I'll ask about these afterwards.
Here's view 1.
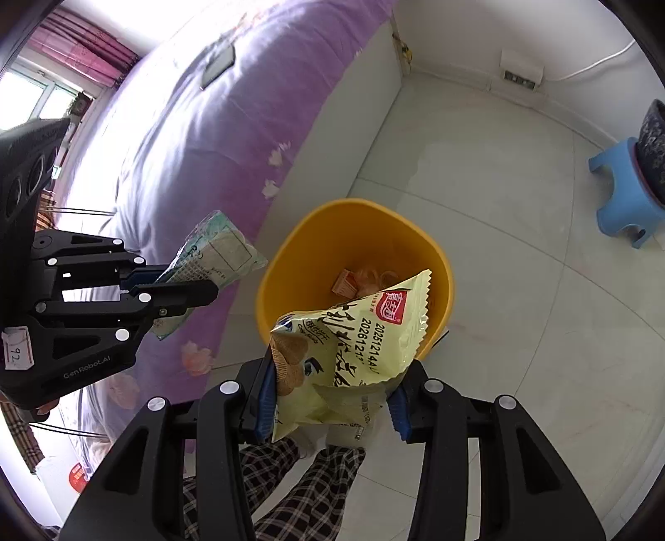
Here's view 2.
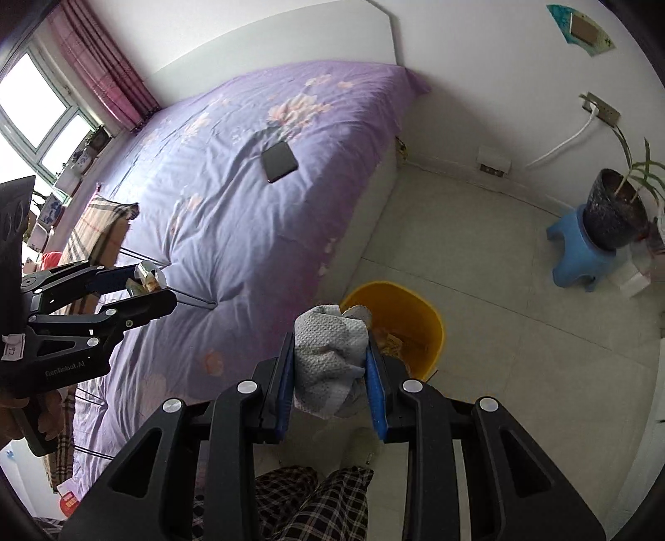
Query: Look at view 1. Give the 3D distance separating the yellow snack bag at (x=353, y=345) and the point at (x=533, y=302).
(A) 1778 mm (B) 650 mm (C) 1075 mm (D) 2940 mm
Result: B
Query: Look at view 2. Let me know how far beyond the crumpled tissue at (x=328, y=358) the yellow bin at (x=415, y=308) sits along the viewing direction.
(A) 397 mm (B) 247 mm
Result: A
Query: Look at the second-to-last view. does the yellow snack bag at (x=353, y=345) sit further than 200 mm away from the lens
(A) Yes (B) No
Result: B
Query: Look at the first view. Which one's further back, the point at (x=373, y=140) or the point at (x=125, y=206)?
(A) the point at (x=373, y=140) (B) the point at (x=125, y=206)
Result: A
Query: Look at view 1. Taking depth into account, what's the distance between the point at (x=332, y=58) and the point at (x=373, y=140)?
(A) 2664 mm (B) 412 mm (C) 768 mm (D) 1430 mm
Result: B
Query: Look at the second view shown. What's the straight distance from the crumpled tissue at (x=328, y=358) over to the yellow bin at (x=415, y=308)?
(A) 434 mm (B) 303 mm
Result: A
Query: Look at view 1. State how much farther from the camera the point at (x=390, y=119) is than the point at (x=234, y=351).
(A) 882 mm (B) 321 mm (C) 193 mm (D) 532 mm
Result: C
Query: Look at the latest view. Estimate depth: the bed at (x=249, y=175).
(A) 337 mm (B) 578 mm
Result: B
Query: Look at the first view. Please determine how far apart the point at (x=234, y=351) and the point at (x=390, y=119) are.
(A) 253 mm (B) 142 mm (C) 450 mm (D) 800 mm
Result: D
